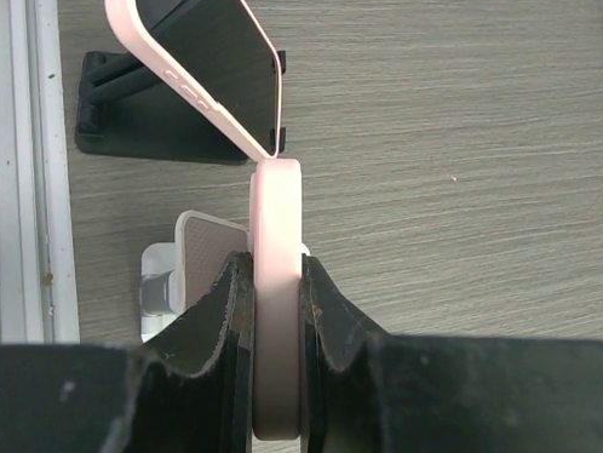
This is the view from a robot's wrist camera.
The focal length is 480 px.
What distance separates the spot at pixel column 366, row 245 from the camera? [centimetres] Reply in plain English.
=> The spot at pixel column 366, row 245 sits 34.6 centimetres from the camera.
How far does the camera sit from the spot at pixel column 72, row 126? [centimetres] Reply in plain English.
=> Relative to the camera, the spot at pixel column 72, row 126 sits at a depth of 30.2 centimetres.
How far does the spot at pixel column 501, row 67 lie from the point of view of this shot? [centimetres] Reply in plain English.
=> In this image, the depth of the spot at pixel column 501, row 67 is roughly 41.1 centimetres.
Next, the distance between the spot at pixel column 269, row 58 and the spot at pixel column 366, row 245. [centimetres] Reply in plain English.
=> The segment joining the spot at pixel column 269, row 58 and the spot at pixel column 366, row 245 has a length of 14.6 centimetres.
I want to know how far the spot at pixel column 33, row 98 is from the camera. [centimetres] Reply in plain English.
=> The estimated depth of the spot at pixel column 33, row 98 from the camera is 31.4 centimetres.
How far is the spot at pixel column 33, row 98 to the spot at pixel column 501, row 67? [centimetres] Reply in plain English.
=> The distance separating the spot at pixel column 33, row 98 and the spot at pixel column 501, row 67 is roughly 37.4 centimetres.
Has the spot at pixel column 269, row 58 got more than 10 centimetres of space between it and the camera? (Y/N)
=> Y
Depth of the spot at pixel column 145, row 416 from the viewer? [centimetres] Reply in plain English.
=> The scene depth at the spot at pixel column 145, row 416 is 3.9 centimetres.
